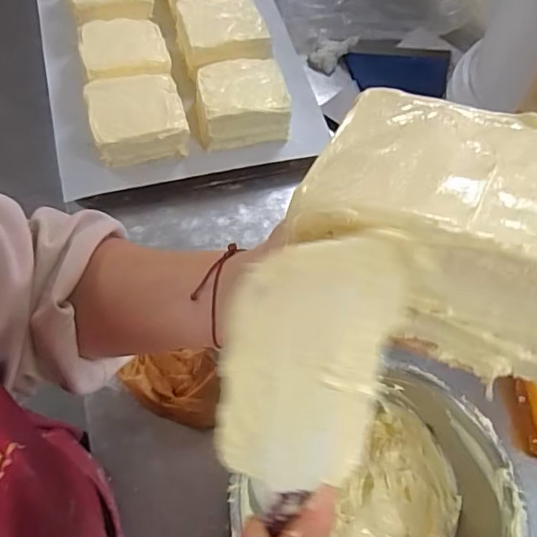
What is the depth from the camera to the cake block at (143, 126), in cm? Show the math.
Edge pixels: (89, 128), (184, 110)
Real span parallel to the image plane ≈ 13.5 cm
Span in pixels = √((184 − 89)² + (128 − 110)²) = 97 px
Focal length ≈ 540 px
Distance from the camera = focal length × real span ÷ span in pixels = 540 × 13.5 ÷ 97 = 75.2 cm
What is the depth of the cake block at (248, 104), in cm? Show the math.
Edge pixels: (194, 106), (291, 105)
Real span parallel to the image plane ≈ 14.0 cm
Span in pixels = √((291 − 194)² + (106 − 105)²) = 97 px
Distance from the camera = focal length × real span ÷ span in pixels = 540 × 14.0 ÷ 97 = 77.9 cm
